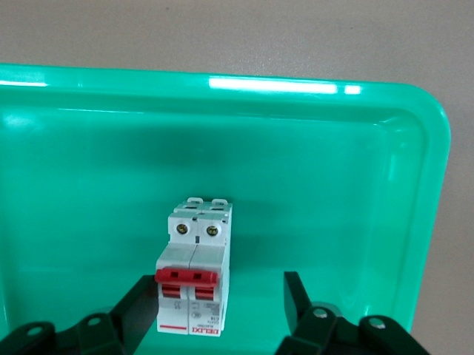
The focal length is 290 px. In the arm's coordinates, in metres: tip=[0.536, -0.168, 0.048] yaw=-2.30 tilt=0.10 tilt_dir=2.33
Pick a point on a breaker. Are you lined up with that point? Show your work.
Breaker: pixel (195, 267)
Going straight down, the gripper lands at: (219, 282)
Gap right in the image ≈ -0.013 m
Gap up in the image ≈ 0.016 m
Image right, in the arm's axes = (cos(yaw), sin(yaw)) = (cos(-2.30), sin(-2.30)) = (-0.666, -0.746)
Image up, in the arm's axes = (-sin(yaw), cos(yaw)) = (0.746, -0.666)
Move = gap right · image right + gap up · image up = -0.013 · (-0.666, -0.746) + 0.016 · (0.746, -0.666) = (0.021, -0.001) m
Target = tip + move = (0.536, -0.168) + (0.021, -0.001) = (0.557, -0.169) m
Distance to move = √(0.021² + (-0.001)²) = 0.021 m
Lined up (within 0.02 m)? 0.021 ≥ 0.02, so no
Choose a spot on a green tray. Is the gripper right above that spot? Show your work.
Green tray: pixel (355, 193)
Going straight down, the gripper lands at: (219, 282)
Gap right in the image ≈ 0.097 m
Gap up in the image ≈ 0.037 m
Image right, in the arm's axes = (cos(yaw), sin(yaw)) = (cos(-2.30), sin(-2.30)) = (-0.666, -0.746)
Image up, in the arm's axes = (-sin(yaw), cos(yaw)) = (0.746, -0.666)
Move = gap right · image right + gap up · image up = 0.097 · (-0.666, -0.746) + 0.037 · (0.746, -0.666) = (-0.037, -0.097) m
Target = tip + move = (0.536, -0.168) + (-0.037, -0.097) = (0.499, -0.265) m
Distance to move = √((-0.037)² + (-0.097)²) = 0.104 m
Lined up (within 0.02 m)? 0.104 ≥ 0.02, so no
